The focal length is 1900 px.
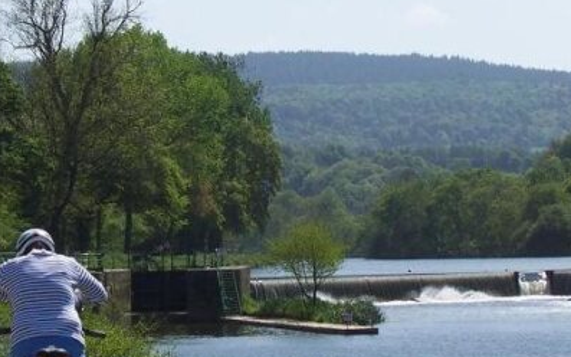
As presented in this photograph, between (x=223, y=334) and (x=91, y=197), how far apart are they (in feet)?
46.7

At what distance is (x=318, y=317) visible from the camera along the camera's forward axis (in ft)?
219

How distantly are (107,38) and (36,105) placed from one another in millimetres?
4117

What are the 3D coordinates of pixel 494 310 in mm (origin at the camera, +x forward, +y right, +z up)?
(74671, 8173, -5157)

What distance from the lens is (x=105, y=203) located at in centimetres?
7687

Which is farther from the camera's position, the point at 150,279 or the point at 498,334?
the point at 150,279

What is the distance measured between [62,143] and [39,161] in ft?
27.2

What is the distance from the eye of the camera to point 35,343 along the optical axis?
35.7ft

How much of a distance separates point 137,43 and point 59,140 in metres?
7.67

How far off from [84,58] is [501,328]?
19.2m

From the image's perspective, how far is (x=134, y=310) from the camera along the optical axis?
70.1 meters

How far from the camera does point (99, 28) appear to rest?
71.6 meters

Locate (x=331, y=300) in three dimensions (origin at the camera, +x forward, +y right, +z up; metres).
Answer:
(74.77, 1.81, -4.77)

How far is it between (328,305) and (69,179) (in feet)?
35.5

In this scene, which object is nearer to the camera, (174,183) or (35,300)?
(35,300)

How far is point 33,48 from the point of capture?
70838mm

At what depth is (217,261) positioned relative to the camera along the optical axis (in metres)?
76.9

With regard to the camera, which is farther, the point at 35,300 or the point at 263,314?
the point at 263,314

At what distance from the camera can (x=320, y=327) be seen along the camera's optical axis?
2538 inches

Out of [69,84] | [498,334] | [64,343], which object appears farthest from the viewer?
[69,84]

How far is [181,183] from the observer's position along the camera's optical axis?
262 feet

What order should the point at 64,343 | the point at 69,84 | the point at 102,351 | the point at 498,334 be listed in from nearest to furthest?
the point at 64,343 → the point at 102,351 → the point at 498,334 → the point at 69,84

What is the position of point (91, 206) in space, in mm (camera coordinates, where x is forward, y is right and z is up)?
(75552, -7725, -1116)
